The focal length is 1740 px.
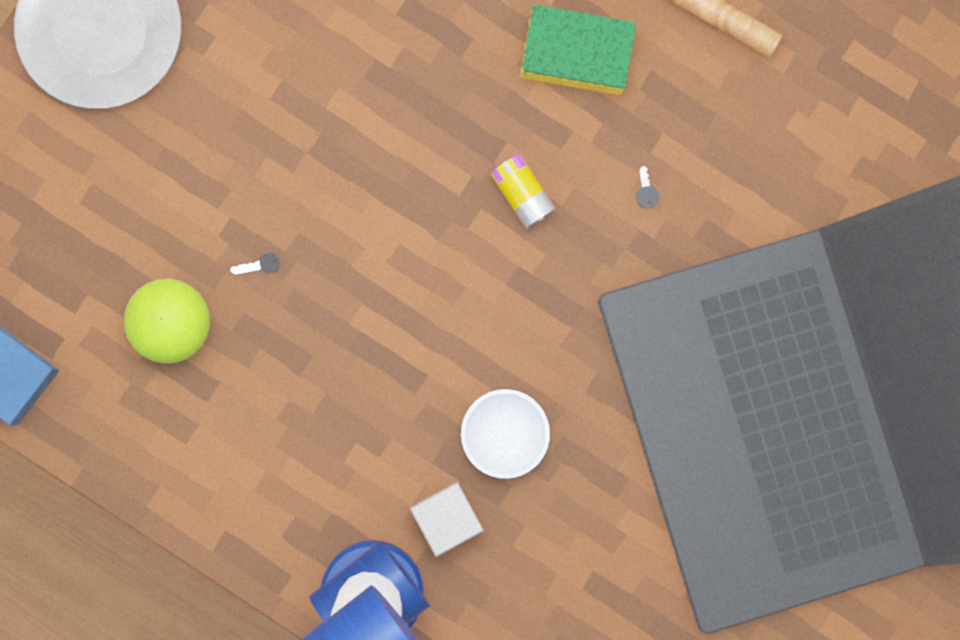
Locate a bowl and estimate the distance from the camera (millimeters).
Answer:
[505, 433], 1608 millimeters

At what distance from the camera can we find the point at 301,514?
160.0 centimetres

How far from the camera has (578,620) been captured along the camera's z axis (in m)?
1.603

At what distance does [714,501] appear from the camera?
1602mm

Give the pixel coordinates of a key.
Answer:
[261, 264]

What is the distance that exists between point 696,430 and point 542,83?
0.356 m

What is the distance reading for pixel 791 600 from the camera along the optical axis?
1.599 metres

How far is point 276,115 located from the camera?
1624mm

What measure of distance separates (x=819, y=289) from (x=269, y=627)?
3.606 feet

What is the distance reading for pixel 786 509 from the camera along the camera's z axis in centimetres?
160.4

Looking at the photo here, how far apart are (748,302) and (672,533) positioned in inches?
8.88

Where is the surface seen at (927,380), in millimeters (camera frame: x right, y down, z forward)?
(398, 54, 1542)

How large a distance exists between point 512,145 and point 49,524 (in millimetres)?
1097

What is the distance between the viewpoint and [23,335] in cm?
160.3

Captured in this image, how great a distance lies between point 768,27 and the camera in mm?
1626

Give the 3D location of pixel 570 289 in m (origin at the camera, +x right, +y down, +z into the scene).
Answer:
(0.085, -0.029, 1.623)
